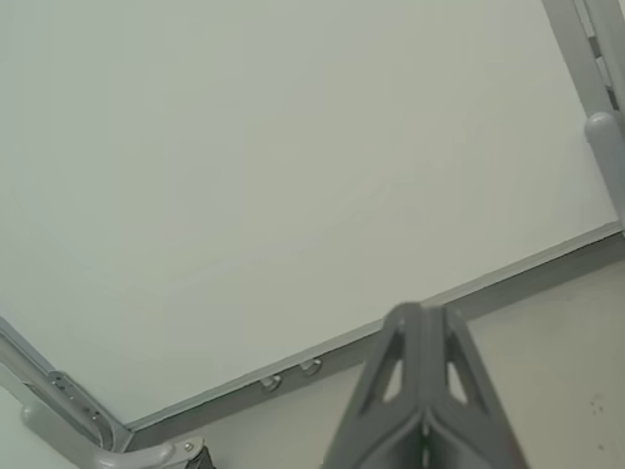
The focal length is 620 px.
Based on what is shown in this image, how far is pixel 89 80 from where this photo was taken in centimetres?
84.2

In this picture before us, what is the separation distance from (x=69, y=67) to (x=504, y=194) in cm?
58.8

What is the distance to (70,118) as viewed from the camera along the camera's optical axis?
0.871m

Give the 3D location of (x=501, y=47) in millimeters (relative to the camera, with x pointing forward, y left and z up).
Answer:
(730, -228, 227)

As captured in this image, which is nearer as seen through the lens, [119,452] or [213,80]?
[213,80]

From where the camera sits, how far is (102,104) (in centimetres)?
85.5

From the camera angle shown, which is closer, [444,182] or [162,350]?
[444,182]

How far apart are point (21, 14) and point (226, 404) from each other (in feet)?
2.256

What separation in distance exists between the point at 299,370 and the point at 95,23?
2.108 ft

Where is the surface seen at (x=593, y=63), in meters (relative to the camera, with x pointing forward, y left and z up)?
(0.717, -0.340, 0.209)

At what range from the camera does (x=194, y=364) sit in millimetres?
1058

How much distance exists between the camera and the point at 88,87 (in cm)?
84.6

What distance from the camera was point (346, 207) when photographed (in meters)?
0.869

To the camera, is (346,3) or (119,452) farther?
(119,452)

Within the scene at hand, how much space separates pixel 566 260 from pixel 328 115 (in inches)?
16.95

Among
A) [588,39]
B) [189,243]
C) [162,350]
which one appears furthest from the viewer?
[162,350]

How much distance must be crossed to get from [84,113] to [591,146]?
66.5cm

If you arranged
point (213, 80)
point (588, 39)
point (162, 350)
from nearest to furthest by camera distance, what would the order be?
point (588, 39) → point (213, 80) → point (162, 350)

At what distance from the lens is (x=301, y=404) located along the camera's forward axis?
103.3 cm

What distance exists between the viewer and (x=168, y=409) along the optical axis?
3.675ft

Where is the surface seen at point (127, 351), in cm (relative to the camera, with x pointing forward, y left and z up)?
(106.5, 30.6, -19.8)

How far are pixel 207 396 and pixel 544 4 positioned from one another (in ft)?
2.674

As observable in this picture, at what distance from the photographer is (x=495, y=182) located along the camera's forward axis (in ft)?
2.662
